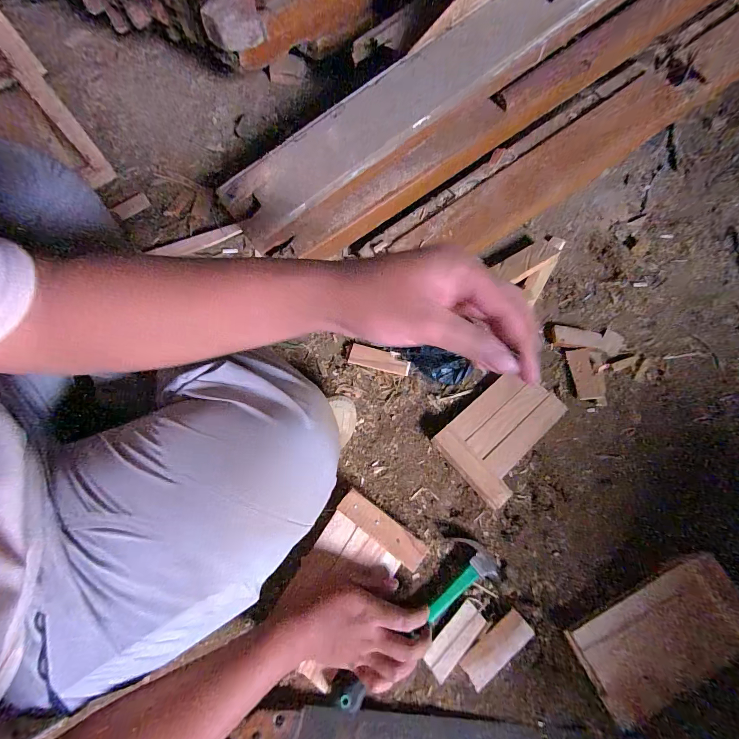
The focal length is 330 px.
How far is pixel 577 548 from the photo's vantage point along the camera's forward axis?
0.485m

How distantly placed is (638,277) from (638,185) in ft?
0.826

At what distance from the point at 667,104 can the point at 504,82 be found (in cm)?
29.8

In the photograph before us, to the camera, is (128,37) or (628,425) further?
(128,37)

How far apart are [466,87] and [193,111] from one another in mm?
713

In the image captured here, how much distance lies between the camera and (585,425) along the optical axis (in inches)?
22.07

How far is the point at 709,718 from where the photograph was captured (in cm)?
39.5

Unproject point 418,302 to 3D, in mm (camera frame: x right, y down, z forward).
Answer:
(31, -42, 212)

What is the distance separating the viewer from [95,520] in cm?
29.7

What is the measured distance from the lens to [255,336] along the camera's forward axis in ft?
0.885

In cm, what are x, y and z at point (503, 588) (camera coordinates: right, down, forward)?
(18.9, 30.7, 46.7)

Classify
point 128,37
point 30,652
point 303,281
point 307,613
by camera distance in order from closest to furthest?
point 303,281 < point 30,652 < point 307,613 < point 128,37

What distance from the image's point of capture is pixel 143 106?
0.867m

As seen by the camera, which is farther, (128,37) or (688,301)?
(128,37)

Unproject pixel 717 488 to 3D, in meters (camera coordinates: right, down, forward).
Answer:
(0.537, 0.184, 0.513)

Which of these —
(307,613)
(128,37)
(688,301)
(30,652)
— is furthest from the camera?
(128,37)

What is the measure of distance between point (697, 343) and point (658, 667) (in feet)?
1.743

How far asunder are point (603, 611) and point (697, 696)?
11.9cm

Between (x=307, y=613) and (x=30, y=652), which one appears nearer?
(x=30, y=652)

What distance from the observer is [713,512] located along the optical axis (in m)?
0.496

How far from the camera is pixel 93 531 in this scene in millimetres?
294

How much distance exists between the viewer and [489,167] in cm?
63.4

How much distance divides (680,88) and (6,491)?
3.536 feet
